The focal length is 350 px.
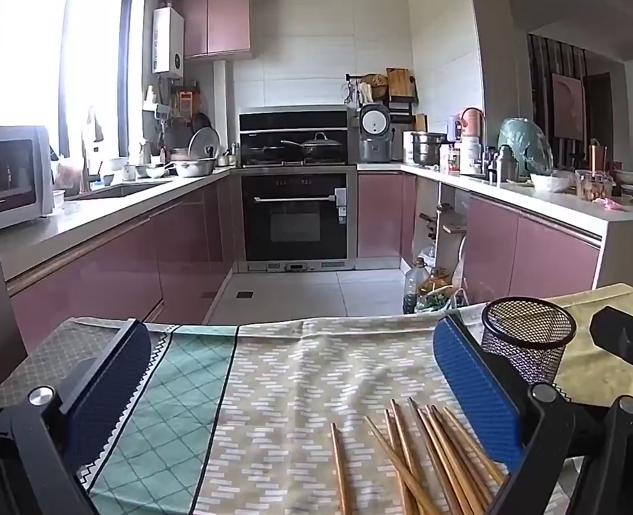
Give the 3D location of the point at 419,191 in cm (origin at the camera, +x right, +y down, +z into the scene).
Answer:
(68.1, -42.2, 223.1)

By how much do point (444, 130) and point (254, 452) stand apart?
2532 millimetres

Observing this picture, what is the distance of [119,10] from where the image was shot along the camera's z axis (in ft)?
5.728

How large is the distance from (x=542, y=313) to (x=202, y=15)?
3.056m

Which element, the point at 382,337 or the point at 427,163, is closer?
the point at 382,337

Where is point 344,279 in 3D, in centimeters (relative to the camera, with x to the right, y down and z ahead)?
(20.0, 15.7, 254.1)

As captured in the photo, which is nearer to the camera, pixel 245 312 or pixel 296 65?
pixel 245 312

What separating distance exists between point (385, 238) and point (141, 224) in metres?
1.943

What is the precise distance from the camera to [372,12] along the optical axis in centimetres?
256.9

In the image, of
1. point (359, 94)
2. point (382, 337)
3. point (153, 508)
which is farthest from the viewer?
point (359, 94)

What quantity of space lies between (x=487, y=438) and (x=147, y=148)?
248.2 centimetres

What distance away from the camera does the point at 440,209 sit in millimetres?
1856

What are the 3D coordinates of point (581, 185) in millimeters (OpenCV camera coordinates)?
(888, -208, 908)

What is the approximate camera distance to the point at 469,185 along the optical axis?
54.55 inches

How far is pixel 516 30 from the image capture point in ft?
8.618

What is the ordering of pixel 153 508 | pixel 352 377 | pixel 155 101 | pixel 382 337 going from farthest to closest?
pixel 155 101 → pixel 382 337 → pixel 352 377 → pixel 153 508

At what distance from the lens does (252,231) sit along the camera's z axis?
8.445 ft

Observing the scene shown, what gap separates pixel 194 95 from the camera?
8.635 feet

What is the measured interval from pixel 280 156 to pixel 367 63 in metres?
1.190

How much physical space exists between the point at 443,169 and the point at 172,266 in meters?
1.634

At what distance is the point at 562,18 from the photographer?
226.6 cm

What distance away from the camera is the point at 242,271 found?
2670 mm

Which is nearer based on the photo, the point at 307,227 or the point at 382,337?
the point at 382,337
